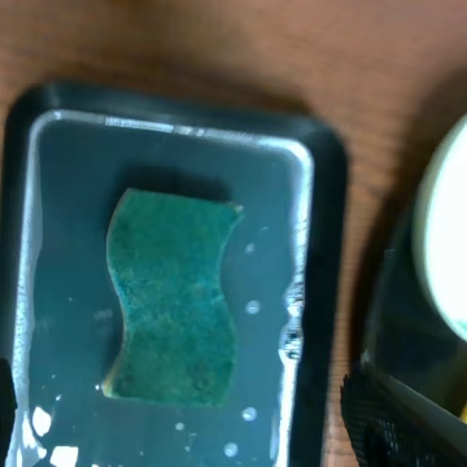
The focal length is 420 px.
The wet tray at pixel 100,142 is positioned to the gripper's left.
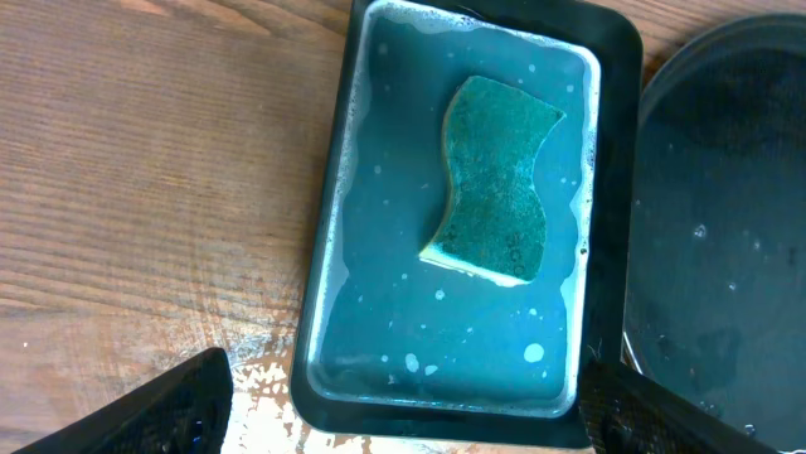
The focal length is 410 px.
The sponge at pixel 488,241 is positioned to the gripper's right.
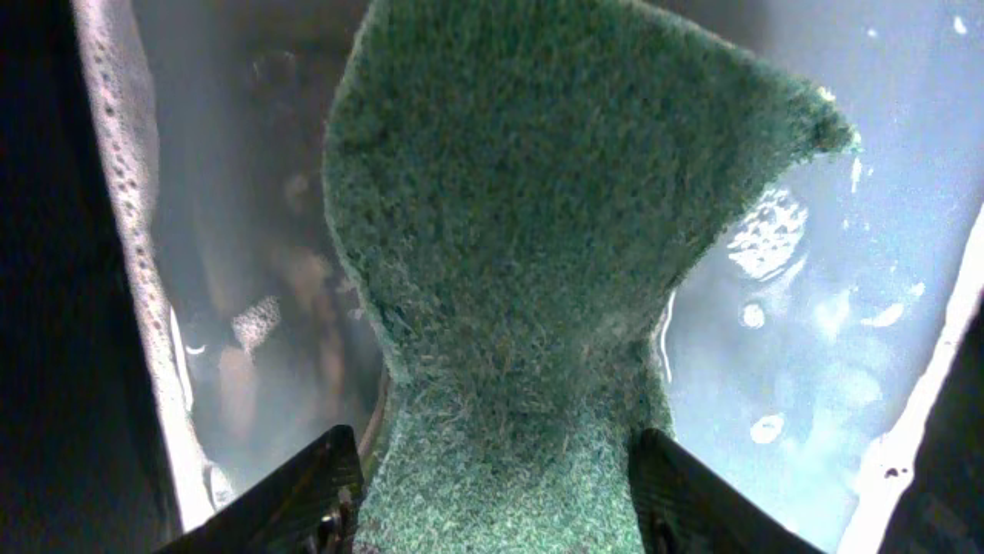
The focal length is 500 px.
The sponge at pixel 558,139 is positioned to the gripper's right.
